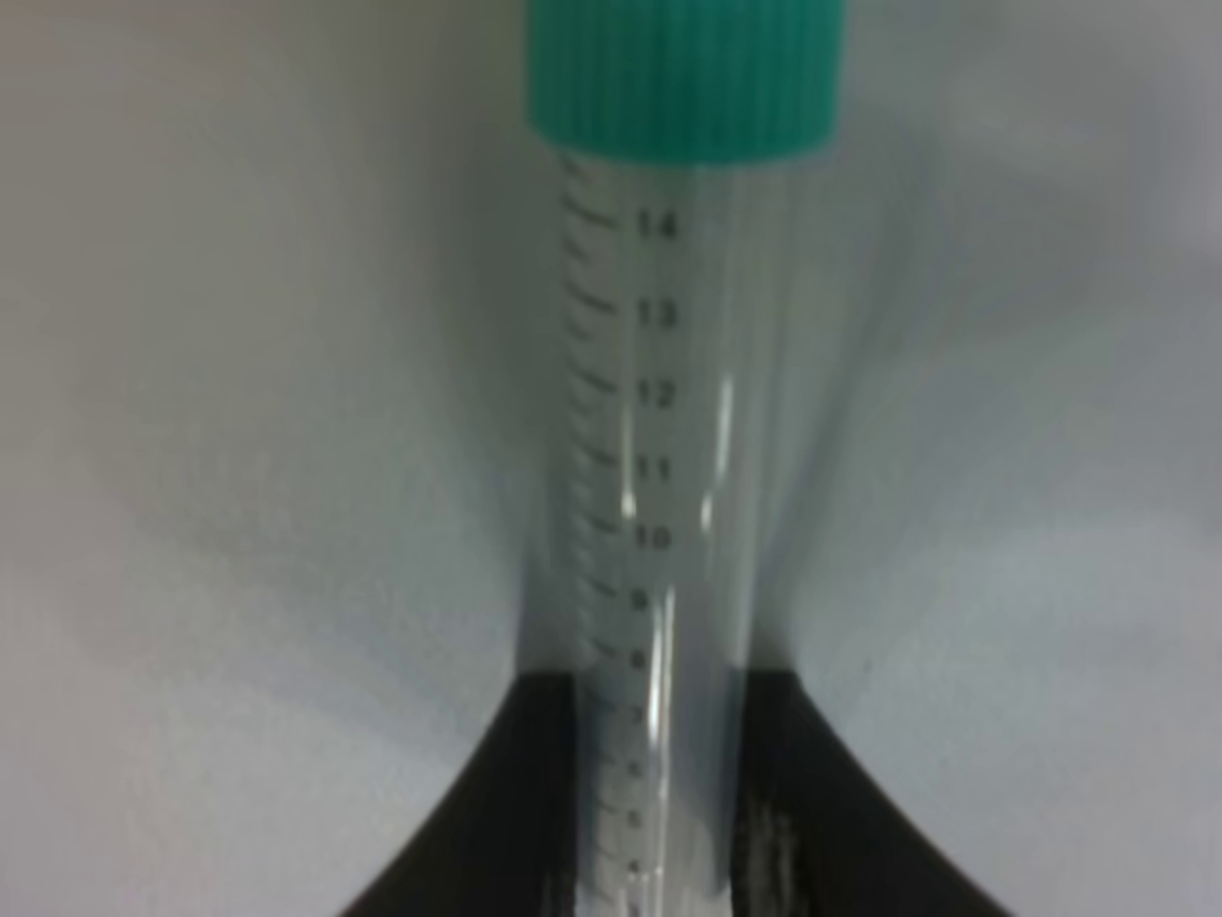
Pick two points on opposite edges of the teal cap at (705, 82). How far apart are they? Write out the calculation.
True span ≈ 2.3 cm
Edges: (529, 82), (837, 82)
Span in pixels = 837 - 529 = 308 px
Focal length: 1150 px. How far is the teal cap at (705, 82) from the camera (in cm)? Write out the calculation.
Distance = focal length * true span / span in pixels = 1150 * 2.3 / 308 = 8.6 cm
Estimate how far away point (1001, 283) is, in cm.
9.4
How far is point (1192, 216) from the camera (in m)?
0.09
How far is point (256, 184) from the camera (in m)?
0.09
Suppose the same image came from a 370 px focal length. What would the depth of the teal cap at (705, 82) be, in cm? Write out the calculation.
Distance = focal length * true span / span in pixels = 370 * 2.3 / 308 = 2.8 cm
